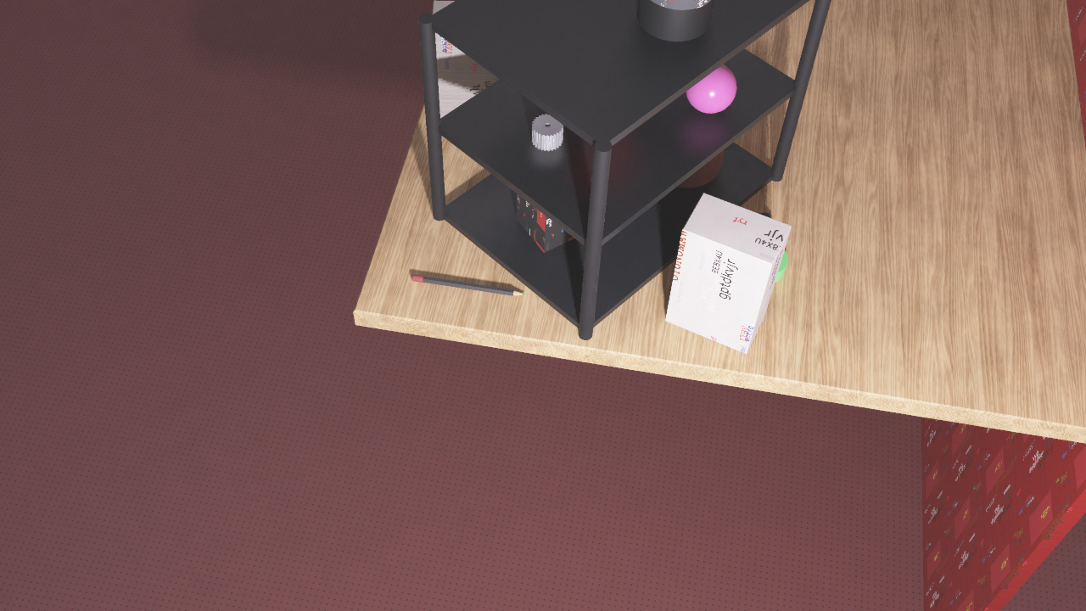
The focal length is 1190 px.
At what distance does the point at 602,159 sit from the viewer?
1.11 m

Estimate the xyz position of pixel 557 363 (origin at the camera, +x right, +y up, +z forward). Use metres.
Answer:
(0.028, -0.109, 2.240)

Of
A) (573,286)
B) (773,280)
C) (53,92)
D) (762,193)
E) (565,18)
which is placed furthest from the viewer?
(53,92)

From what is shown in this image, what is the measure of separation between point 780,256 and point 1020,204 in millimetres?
422

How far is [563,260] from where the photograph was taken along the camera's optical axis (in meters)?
1.40

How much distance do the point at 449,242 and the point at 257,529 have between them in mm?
838

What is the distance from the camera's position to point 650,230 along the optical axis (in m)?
1.43

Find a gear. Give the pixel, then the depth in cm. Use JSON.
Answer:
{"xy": [546, 132], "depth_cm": 128.9}

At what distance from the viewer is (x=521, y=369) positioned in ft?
7.32

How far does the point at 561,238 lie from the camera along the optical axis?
1.41 meters

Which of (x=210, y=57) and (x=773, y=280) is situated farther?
(x=210, y=57)

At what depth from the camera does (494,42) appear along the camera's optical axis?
3.896 ft

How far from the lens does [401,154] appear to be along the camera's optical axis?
254.9 cm

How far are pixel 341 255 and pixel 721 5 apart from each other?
1.31 m

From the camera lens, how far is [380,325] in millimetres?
1378

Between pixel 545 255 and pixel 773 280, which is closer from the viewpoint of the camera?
pixel 773 280

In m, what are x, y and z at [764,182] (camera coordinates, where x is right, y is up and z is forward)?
(0.276, 0.153, 1.485)

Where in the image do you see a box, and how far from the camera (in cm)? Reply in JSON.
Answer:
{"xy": [725, 271], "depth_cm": 125.3}
